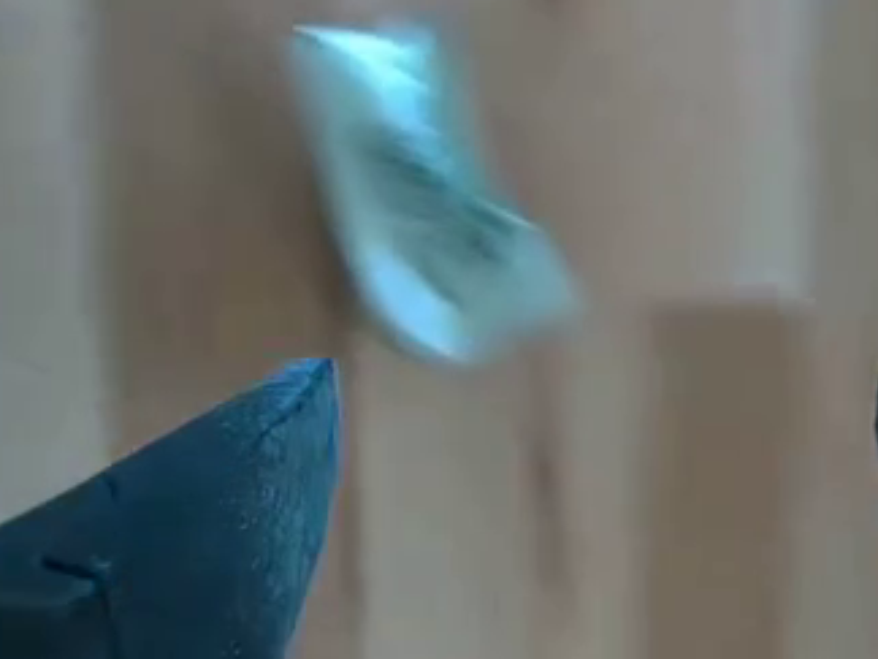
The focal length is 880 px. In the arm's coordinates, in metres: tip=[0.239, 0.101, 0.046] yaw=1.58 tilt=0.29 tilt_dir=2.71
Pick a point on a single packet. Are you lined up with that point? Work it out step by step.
Single packet: at (421, 231)
Going straight down, the gripper lands at: (556, 310)
Error right in the picture ≈ -0.025 m
Error up in the picture ≈ 0.015 m
Picture right, in the arm's axes = (cos(yaw), sin(yaw)) = (cos(1.58), sin(1.58)) = (-0.009, 1.000)
Picture up, in the arm's axes = (-sin(yaw), cos(yaw)) = (-1.000, -0.009)
Move = error right × picture right + error up × picture up = -0.025 × (-0.009, 1.000) + 0.015 × (-1.000, -0.009) = (-0.015, -0.025) m
Goal = tip + move = (0.239, 0.101) + (-0.015, -0.025) = (0.224, 0.076) m
Length of the move = √((-0.015)² + (-0.025)²) = 0.029 m
Lined up (within 0.02 m)? 0.029 ≥ 0.02, so no
